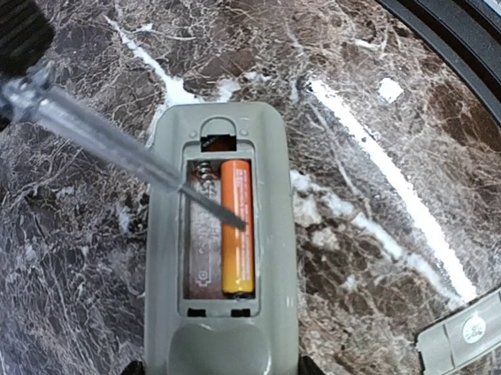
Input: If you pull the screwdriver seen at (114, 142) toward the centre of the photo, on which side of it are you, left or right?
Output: right
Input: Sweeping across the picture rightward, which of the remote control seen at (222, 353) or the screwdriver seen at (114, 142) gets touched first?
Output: the screwdriver
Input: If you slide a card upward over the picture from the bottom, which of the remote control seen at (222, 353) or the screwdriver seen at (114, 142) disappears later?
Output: the screwdriver
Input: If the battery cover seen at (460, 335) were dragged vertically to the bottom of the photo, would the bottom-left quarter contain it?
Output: no
